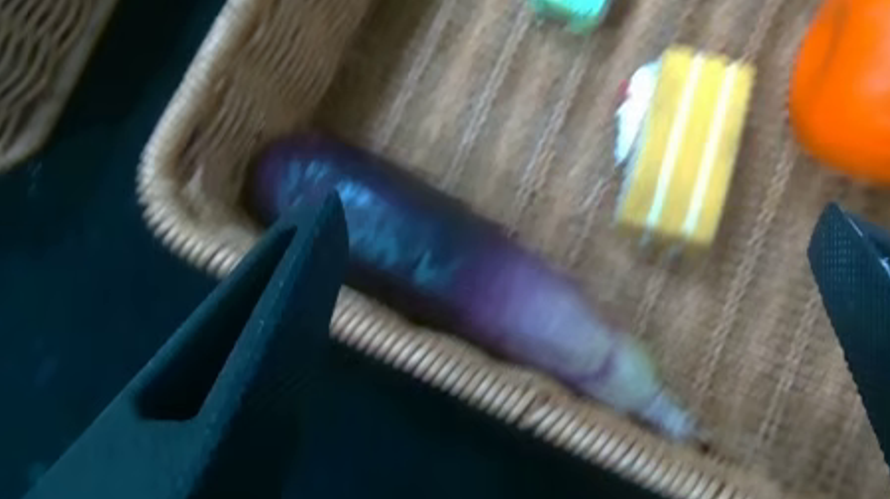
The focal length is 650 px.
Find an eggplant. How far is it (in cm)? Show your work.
Location: (466, 296)
Edge pixels: (256, 160), (663, 386)
Size in the image = √((663 - 256)² + (386 - 160)²) = 466 px
Actual size ≈ 15.3 cm
Distance from the camera = focal length · actual size / size in the image = 650 · 15.3 / 466 = 21.3 cm
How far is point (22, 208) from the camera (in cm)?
26.0
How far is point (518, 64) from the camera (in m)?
0.255
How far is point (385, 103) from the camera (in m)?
0.253
